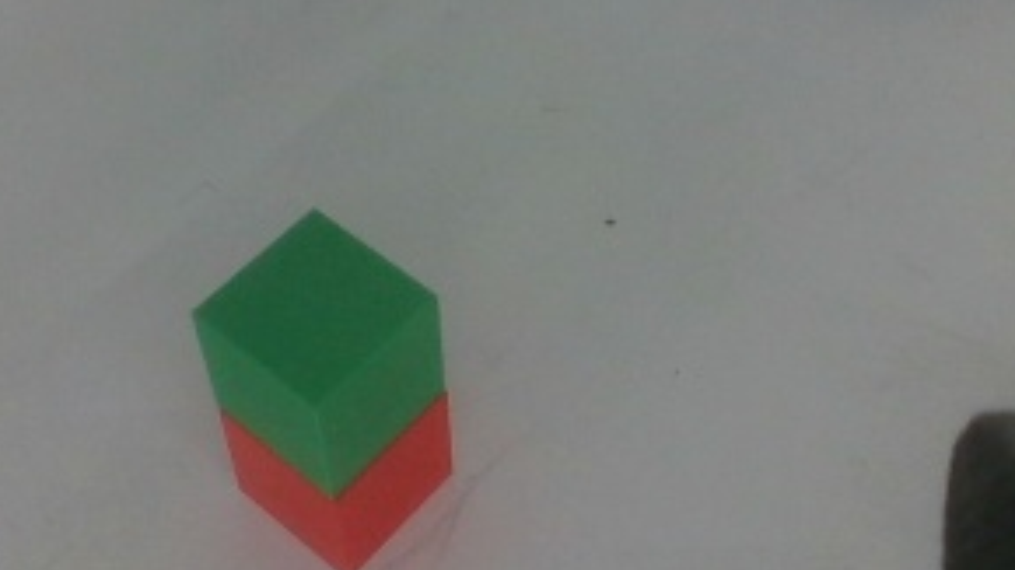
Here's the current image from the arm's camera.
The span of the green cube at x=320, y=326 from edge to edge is 6.9 centimetres.
